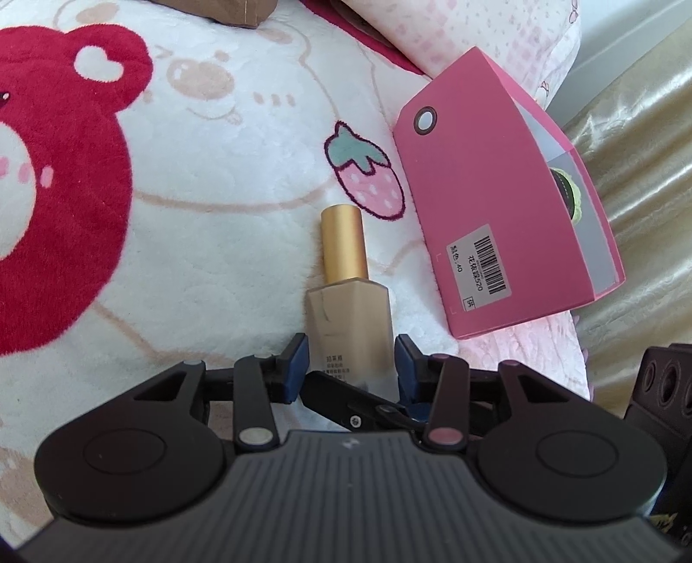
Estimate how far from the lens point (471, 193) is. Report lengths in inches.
8.2 in
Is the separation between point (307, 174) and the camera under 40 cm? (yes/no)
Yes
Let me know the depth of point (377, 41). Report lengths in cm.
30.6 cm
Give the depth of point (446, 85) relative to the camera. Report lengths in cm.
21.8 cm
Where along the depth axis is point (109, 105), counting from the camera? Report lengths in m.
0.124 m
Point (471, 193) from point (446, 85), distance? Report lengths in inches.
3.7 in
